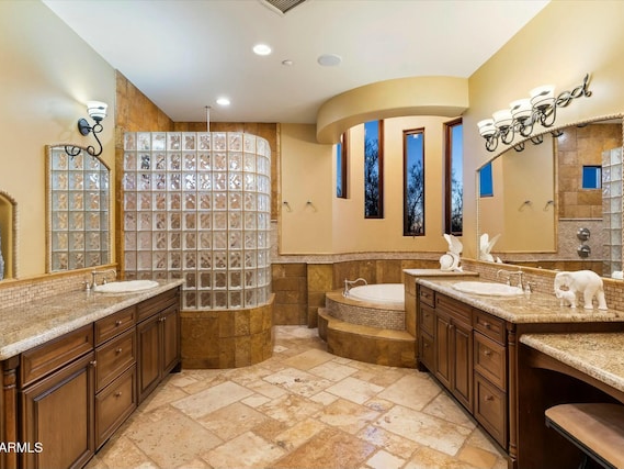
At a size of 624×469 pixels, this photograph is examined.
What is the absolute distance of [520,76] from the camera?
8.44 ft

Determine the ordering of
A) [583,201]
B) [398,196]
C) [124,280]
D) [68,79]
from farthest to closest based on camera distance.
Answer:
[398,196]
[124,280]
[68,79]
[583,201]

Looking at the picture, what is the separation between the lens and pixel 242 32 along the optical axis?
2.60 meters

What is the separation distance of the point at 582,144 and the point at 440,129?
2955mm

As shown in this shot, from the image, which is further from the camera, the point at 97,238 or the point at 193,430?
the point at 97,238

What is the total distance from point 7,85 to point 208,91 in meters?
1.93

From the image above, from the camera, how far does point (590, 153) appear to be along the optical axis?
2.00m

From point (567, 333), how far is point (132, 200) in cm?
340

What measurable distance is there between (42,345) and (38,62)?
1.91 metres

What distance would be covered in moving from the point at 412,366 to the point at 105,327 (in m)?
2.54

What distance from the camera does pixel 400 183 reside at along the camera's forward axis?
5102 millimetres

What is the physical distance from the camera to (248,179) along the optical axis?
3304mm

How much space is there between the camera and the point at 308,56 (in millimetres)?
2935

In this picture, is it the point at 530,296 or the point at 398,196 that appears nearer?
the point at 530,296

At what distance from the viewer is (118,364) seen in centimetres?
211

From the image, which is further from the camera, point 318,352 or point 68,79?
point 318,352

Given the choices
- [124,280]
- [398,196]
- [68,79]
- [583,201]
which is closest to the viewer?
[583,201]

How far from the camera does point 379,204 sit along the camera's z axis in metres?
5.14

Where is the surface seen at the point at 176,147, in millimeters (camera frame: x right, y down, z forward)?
(-1268, -809, 3206)

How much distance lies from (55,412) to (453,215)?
4.56 meters

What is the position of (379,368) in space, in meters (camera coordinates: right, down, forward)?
(0.64, 1.25, 3.20)

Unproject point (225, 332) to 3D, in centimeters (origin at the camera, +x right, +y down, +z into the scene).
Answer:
(-81, 92, 323)

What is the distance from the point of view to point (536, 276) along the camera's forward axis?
2.38m
